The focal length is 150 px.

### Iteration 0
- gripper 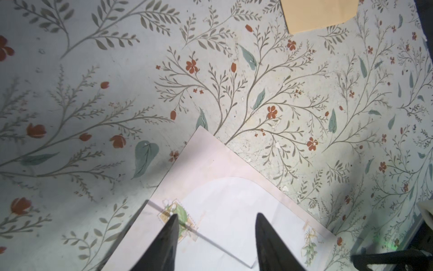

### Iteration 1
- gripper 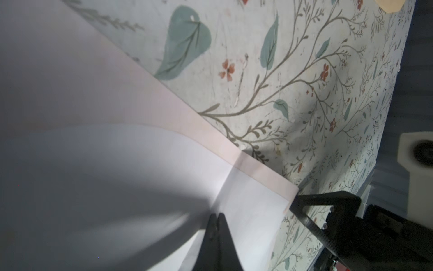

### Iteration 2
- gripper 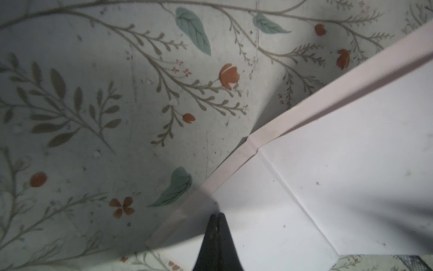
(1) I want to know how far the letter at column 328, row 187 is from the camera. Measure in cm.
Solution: Approximately 9 cm.
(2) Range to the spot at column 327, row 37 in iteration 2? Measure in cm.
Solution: Around 9 cm.
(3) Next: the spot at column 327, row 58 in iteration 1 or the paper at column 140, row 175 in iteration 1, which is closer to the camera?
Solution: The paper at column 140, row 175 in iteration 1 is closest.
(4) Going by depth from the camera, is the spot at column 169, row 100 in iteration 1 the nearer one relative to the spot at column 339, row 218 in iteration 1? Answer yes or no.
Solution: Yes.
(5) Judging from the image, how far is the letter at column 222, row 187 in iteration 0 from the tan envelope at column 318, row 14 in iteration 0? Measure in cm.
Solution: Close to 26 cm.
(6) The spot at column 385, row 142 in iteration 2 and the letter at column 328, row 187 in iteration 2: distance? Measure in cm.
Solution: 4 cm
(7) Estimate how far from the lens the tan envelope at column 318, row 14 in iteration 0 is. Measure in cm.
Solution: Approximately 21 cm.
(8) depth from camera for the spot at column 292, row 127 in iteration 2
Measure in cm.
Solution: That's 9 cm.
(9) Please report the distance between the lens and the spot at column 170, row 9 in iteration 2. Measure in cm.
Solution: 7 cm from the camera.
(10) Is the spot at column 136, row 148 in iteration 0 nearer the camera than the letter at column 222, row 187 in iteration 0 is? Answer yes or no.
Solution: Yes.
